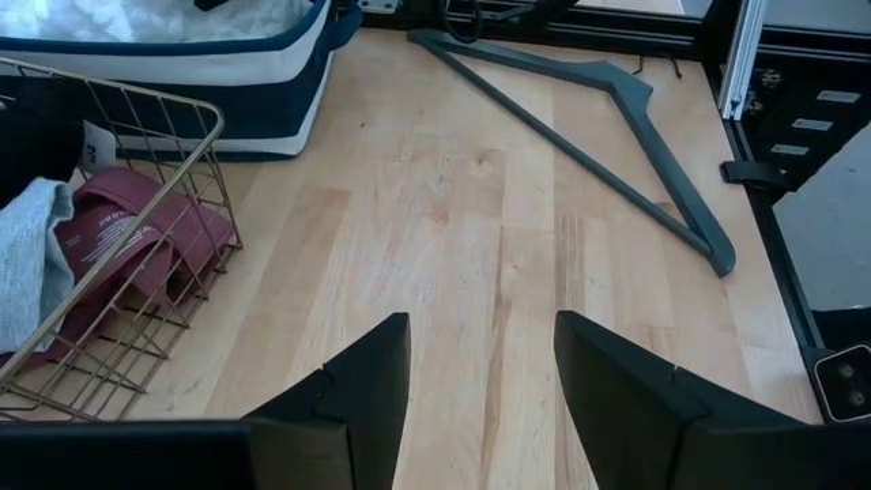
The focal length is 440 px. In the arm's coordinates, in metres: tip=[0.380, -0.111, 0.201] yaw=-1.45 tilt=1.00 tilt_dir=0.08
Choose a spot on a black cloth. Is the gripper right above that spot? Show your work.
Black cloth: at (41, 117)
Spot straight below the gripper: (434, 480)
Offset right in the picture: about -0.264 m
Offset up in the picture: about 0.188 m
Picture right, in the arm's axes = (cos(yaw), sin(yaw)) = (cos(-1.45), sin(-1.45)) = (0.121, -0.993)
Picture up, in the arm's axes = (-sin(yaw), cos(yaw)) = (0.993, 0.121)
Move = offset right * picture right + offset up * picture up = -0.264 * (0.121, -0.993) + 0.188 * (0.993, 0.121) = (0.155, 0.285) m
Target = tip + move = (0.380, -0.111) + (0.155, 0.285) = (0.535, 0.174) m
Distance to move = sqrt(0.155^2 + 0.285^2) = 0.324 m
Lined up (within 0.02 m)? 0.324 >= 0.02, so no
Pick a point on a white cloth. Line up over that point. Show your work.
White cloth: at (98, 21)
Spot straight below the gripper: (434, 480)
Offset right in the picture: about -0.267 m
Offset up in the picture: about 0.289 m
Picture right, in the arm's axes = (cos(yaw), sin(yaw)) = (cos(-1.45), sin(-1.45)) = (0.121, -0.993)
Picture up, in the arm's axes = (-sin(yaw), cos(yaw)) = (0.993, 0.121)
Move = offset right * picture right + offset up * picture up = -0.267 * (0.121, -0.993) + 0.289 * (0.993, 0.121) = (0.255, 0.300) m
Target = tip + move = (0.380, -0.111) + (0.255, 0.300) = (0.635, 0.189) m
Distance to move = sqrt(0.255^2 + 0.300^2) = 0.394 m
Lined up before the move (within 0.02 m)? 0.394 >= 0.02, so no
